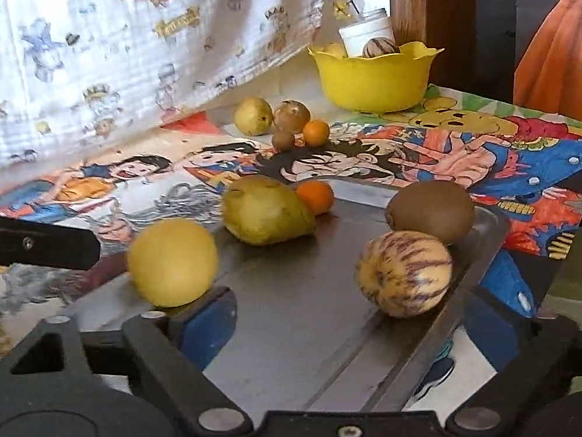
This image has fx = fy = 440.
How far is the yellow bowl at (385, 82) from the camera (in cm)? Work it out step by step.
Real size ≈ 16.2 cm
Edges: (321, 82), (428, 75)
Apparent size = √((428 − 321)² + (82 − 75)²) = 107 px
Distance = focal length × real size / apparent size = 440 × 16.2 / 107 = 66.6 cm
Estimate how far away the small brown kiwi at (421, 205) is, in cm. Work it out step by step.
Real size ≈ 5.9 cm
Edges: (393, 197), (473, 220)
Apparent size = √((473 − 393)² + (220 − 197)²) = 83 px
Distance = focal length × real size / apparent size = 440 × 5.9 / 83 = 31.3 cm
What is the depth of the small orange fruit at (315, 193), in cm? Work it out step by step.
Real size ≈ 3.0 cm
Edges: (305, 182), (329, 208)
Apparent size = √((329 − 305)² + (208 − 182)²) = 35 px
Distance = focal length × real size / apparent size = 440 × 3.0 / 35 = 37.7 cm
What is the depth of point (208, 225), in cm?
35.1
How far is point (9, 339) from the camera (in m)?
0.190
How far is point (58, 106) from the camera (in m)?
0.404
